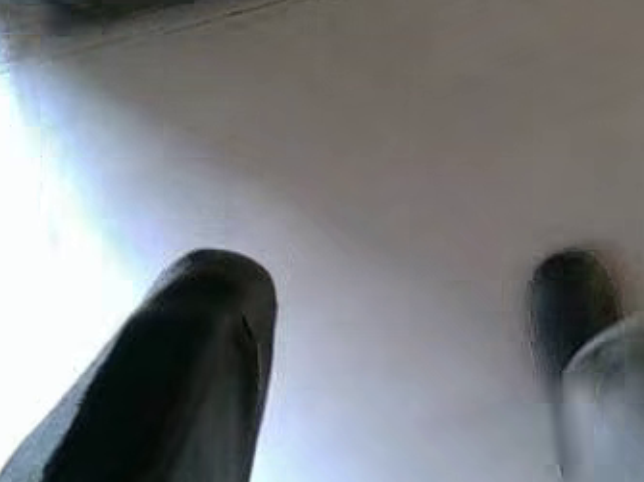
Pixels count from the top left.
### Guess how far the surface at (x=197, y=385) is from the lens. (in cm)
approximately 7.1 cm

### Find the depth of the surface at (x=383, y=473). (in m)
approximately 0.629 m

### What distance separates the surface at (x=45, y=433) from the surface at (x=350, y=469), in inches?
approximately 23.4 in

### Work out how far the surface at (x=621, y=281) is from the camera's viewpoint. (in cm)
approximately 57.0 cm

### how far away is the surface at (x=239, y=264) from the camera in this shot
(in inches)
approximately 4.0 in

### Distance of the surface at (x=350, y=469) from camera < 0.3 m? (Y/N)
N

